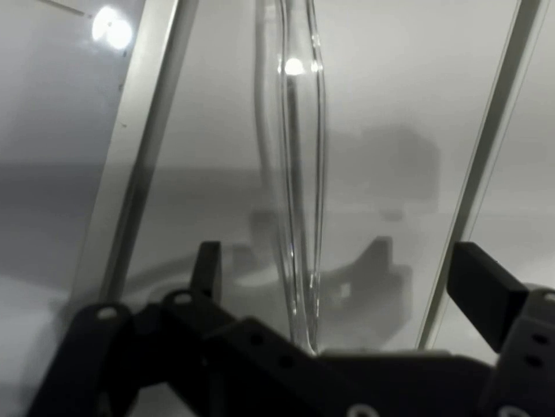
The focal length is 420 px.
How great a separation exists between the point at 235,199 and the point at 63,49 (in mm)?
88

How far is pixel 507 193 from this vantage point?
21.2cm

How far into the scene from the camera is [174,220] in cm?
17.8

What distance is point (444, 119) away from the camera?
198 millimetres

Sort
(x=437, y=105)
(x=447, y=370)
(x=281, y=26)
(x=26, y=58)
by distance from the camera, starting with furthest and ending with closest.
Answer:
(x=437, y=105) > (x=281, y=26) > (x=26, y=58) > (x=447, y=370)

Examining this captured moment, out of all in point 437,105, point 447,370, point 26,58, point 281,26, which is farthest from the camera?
point 437,105

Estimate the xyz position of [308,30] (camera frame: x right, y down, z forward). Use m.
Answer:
(0.013, -0.074, 0.178)

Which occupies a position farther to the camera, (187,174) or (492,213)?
(492,213)

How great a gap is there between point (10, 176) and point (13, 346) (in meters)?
0.070

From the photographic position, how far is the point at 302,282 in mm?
195

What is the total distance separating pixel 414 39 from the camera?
0.189 meters

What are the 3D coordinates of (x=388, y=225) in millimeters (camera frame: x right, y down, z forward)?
(51, 8, 200)

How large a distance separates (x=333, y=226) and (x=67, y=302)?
119 mm

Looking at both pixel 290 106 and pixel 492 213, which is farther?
pixel 492 213

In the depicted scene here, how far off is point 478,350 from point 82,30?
23.4 centimetres

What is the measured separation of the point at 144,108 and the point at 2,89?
0.172 feet

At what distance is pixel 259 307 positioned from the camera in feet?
0.632

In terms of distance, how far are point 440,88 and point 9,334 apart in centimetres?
21.3

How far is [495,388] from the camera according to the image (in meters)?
0.077

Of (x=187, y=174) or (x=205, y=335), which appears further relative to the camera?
(x=187, y=174)

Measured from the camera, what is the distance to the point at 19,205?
16.2 centimetres

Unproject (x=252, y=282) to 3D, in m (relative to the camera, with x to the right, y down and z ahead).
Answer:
(-0.011, 0.033, 0.190)

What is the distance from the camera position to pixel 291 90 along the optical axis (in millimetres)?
180
